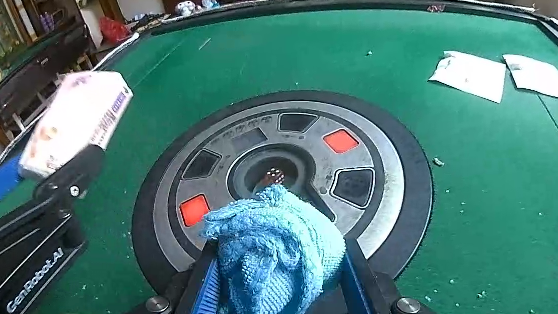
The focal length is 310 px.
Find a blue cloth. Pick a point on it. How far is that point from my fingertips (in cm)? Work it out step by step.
Where the fingertips would meet: at (282, 258), depth ≈ 12.9 cm
Blue cloth: at (280, 251), depth ≈ 9.1 cm
Forward = object depth - fingertip depth = 9.1 - 12.9 = -3.8 cm
Right of the fingertips ≈ -0.1 cm
Down from the fingertips ≈ -1.3 cm
Straight-line distance = sqrt(forward^2 + right^2 + down^2) = sqrt((-3.8)^2 + (-0.1)^2 + (-1.3)^2) = 4.0 cm
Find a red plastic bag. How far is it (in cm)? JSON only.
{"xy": [115, 30], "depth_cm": 237.9}
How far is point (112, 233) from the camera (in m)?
0.218
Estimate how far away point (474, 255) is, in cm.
15.1
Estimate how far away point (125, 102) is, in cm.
16.3
